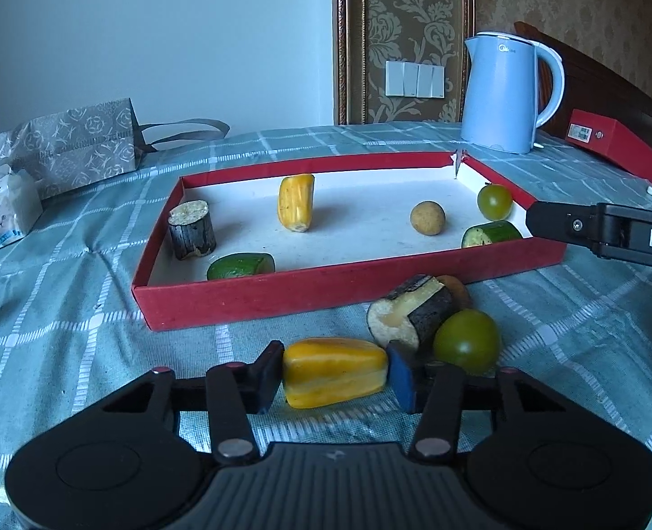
> Guess how far the paper bag seen at column 78, row 143 is from the lens.
38.4 cm
> Estimate how far from the lens the dark stump-like chunk seen at column 192, row 228 is.
23.3 cm
> The brown round fruit seen at column 427, row 217 is how far from the camera?
25.8 cm
> please estimate depth for the eggplant chunk seen at column 411, row 315
15.4 cm
